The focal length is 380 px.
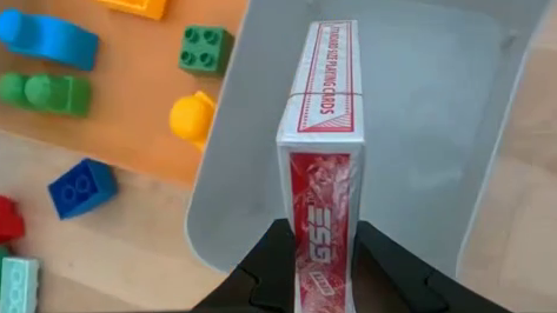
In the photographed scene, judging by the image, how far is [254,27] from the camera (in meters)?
0.210

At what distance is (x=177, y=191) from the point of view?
0.978 ft

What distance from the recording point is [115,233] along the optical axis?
1.033ft

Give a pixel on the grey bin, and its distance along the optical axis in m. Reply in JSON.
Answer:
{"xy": [498, 145], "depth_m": 0.224}

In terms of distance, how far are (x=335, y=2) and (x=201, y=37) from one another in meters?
0.096

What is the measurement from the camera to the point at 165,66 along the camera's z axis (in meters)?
0.311

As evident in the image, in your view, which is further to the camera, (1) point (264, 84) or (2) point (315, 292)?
(1) point (264, 84)

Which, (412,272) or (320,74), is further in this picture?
(320,74)

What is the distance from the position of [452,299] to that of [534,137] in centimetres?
20.2

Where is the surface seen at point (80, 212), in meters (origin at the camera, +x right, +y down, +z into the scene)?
(-0.161, 0.046, 0.310)

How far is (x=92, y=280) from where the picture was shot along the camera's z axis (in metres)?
0.319

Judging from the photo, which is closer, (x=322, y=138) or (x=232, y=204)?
(x=322, y=138)

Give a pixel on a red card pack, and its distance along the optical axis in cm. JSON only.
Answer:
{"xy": [320, 181], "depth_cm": 8.3}

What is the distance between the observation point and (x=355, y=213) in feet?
0.285

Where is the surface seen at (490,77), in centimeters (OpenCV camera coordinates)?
(12.8, -4.8, 22.7)

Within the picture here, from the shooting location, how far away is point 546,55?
220 mm

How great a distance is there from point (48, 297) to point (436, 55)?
0.369 m

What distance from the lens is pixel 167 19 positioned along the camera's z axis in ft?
1.032

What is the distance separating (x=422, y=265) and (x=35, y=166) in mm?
376
